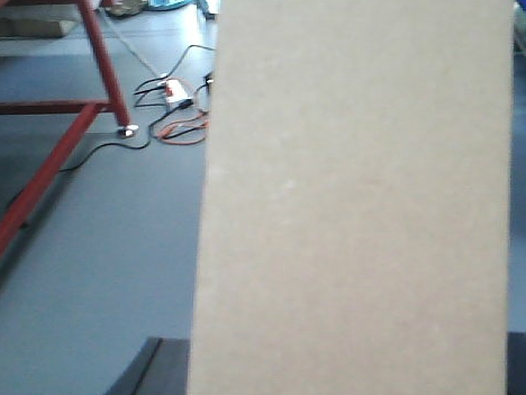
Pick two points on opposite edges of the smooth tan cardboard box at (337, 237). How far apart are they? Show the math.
Actual size ≈ 4.4 cm
Opposite edges: (199, 235), (508, 241)
Size in the image = √((508 - 199)² + (241 - 235)²) = 309 px
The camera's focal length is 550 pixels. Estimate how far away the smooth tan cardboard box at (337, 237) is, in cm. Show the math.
Depth = focal length · actual size / size in the image = 550 · 4.4 / 309 = 7.8 cm
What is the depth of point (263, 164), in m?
0.08
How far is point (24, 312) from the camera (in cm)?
153.5
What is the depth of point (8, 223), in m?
1.60
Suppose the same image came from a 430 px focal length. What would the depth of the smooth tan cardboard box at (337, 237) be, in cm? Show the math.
Depth = focal length · actual size / size in the image = 430 · 4.4 / 309 = 6.1 cm
